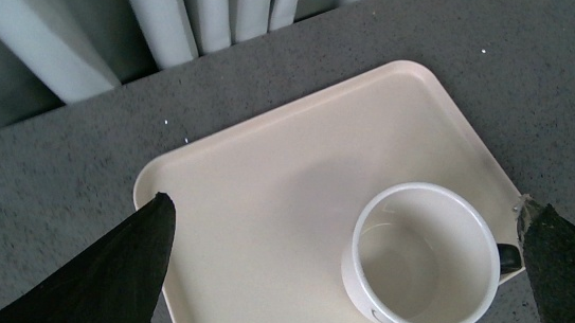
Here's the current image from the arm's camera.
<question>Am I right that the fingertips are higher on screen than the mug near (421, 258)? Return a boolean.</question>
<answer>true</answer>
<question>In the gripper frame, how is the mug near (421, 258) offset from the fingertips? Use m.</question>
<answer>right 0.088, down 0.202, forward 0.166</answer>
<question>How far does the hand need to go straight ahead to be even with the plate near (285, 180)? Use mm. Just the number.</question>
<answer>222</answer>
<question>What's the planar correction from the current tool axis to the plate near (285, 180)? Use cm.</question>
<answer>left 2.5, down 16.4</answer>
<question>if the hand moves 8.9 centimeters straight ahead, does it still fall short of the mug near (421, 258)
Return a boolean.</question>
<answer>true</answer>
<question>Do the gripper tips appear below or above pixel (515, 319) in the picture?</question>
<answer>above</answer>
